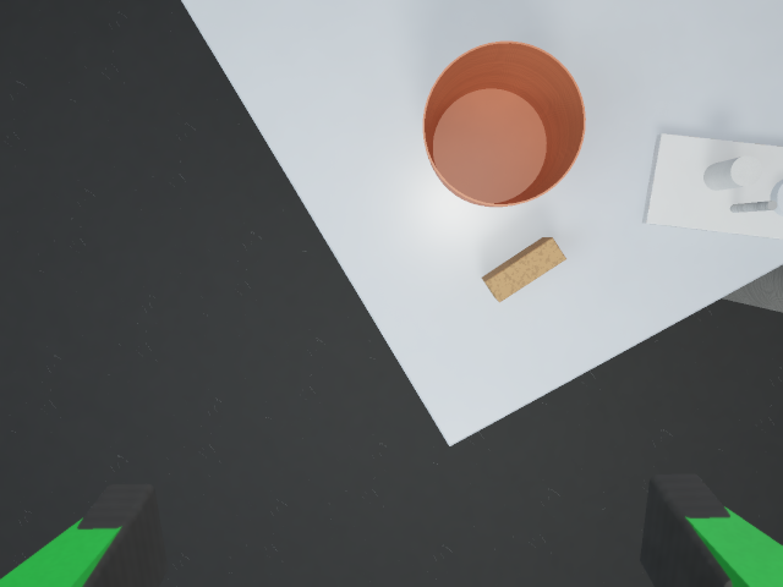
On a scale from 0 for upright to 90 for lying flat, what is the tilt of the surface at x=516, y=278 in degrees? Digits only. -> 90
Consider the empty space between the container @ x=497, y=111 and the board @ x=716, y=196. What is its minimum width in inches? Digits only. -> 3.4
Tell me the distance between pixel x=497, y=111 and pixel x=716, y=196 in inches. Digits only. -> 7.5
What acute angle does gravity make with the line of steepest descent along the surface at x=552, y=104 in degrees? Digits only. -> 4
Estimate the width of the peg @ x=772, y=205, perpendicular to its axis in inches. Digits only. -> 0.3
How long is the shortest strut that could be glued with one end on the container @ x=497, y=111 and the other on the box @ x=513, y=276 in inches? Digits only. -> 1.5
